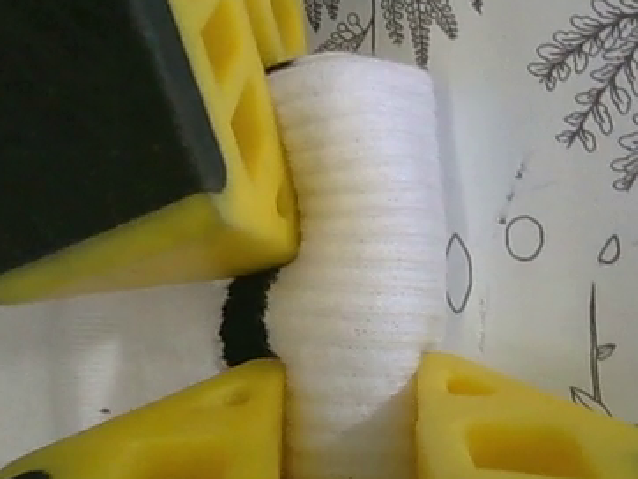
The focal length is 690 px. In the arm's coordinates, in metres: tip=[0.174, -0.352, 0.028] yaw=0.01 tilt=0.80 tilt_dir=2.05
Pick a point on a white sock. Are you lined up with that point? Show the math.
White sock: pixel (363, 192)
Where the gripper would land if lowered straight down: (347, 391)
Gap right in the picture ≈ 0.008 m
Gap up in the picture ≈ 0.026 m
Picture right, in the arm's axes = (cos(yaw), sin(yaw)) = (cos(0.01), sin(0.01)) = (1.000, 0.010)
Picture up, in the arm's axes = (-sin(yaw), cos(yaw)) = (-0.010, 1.000)
Move = gap right · picture right + gap up · picture up = 0.008 · (1.000, 0.010) + 0.026 · (-0.010, 1.000) = (0.008, 0.026) m
Target = tip + move = (0.174, -0.352) + (0.008, 0.026) = (0.182, -0.326) m
Distance to move = √(0.008² + 0.026²) = 0.027 m
Lined up (within 0.02 m)? 0.027 ≥ 0.02, so no
